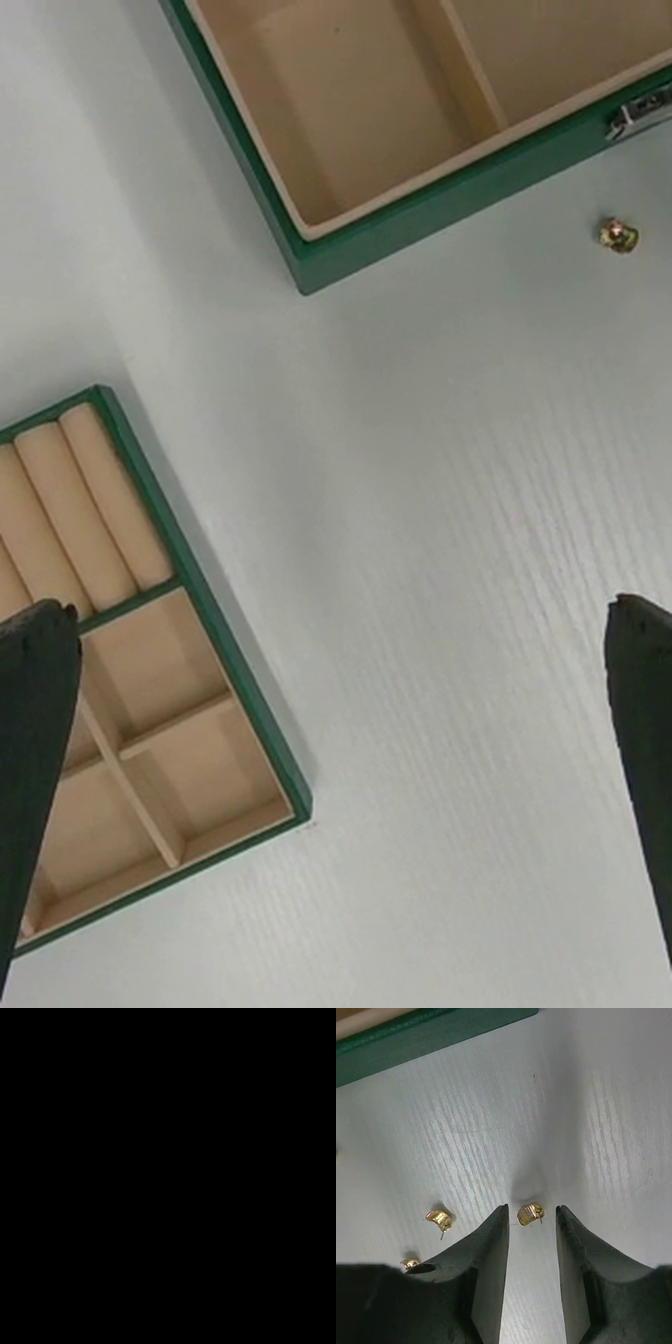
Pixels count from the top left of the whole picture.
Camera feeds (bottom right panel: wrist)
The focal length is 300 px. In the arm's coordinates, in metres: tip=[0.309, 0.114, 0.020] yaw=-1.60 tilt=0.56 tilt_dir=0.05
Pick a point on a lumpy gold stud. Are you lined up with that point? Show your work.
Lumpy gold stud: pixel (530, 1214)
Spot straight below the gripper: (533, 1201)
Offset right in the picture ≈ -0.002 m
Offset up in the picture ≈ -0.008 m
Picture right, in the arm's axes = (cos(yaw), sin(yaw)) = (cos(-1.60), sin(-1.60)) = (-0.029, -1.000)
Picture up, in the arm's axes = (-sin(yaw), cos(yaw)) = (1.000, -0.029)
Move = offset right × picture right + offset up × picture up = -0.002 × (-0.029, -1.000) + (-0.008) × (1.000, -0.029) = (-0.008, 0.002) m
Target = tip + move = (0.309, 0.114) + (-0.008, 0.002) = (0.301, 0.116) m
Length of the move = √((-0.008)² + 0.002²) = 0.008 m
Lined up (within 0.02 m)? 0.008 < 0.02, so yes
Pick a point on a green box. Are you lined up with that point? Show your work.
Green box: pixel (400, 1039)
Spot straight below the gripper: (533, 1201)
Offset right in the picture ≈ -0.038 m
Offset up in the picture ≈ 0.074 m
Picture right, in the arm's axes = (cos(yaw), sin(yaw)) = (cos(-1.60), sin(-1.60)) = (-0.029, -1.000)
Picture up, in the arm's axes = (-sin(yaw), cos(yaw)) = (1.000, -0.029)
Move = offset right × picture right + offset up × picture up = -0.038 × (-0.029, -1.000) + 0.074 × (1.000, -0.029) = (0.075, 0.036) m
Target = tip + move = (0.309, 0.114) + (0.075, 0.036) = (0.384, 0.150) m
Length of the move = √(0.075² + 0.036²) = 0.083 m
Lined up (within 0.02 m)? 0.083 ≥ 0.02, so no
